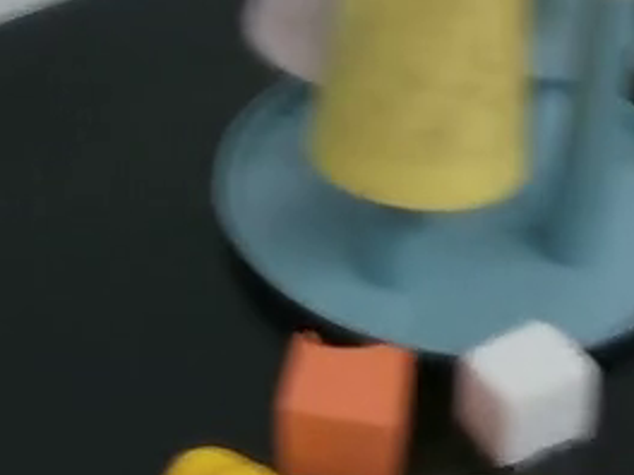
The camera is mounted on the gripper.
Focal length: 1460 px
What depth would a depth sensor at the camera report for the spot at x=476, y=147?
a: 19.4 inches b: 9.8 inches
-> a: 19.4 inches
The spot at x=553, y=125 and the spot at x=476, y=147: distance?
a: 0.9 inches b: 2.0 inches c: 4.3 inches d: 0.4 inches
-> c: 4.3 inches
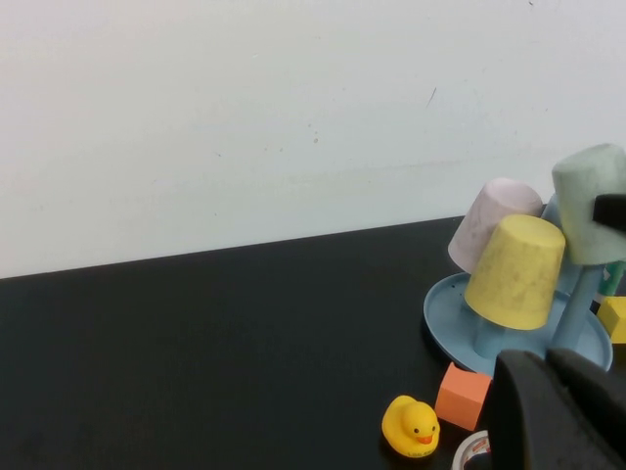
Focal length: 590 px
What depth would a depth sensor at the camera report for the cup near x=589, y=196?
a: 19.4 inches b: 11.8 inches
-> a: 19.4 inches
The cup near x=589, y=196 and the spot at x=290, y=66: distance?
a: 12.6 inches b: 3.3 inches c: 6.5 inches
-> a: 12.6 inches
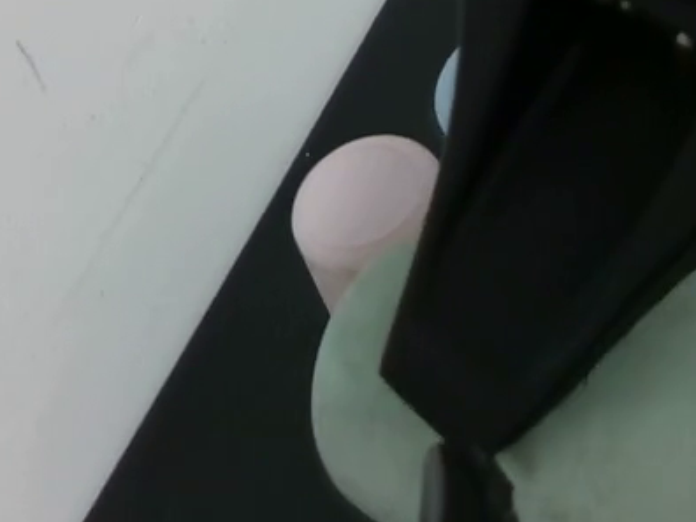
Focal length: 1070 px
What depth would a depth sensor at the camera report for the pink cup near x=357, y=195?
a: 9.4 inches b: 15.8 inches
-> b: 15.8 inches
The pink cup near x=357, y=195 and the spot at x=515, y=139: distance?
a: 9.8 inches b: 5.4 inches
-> a: 9.8 inches
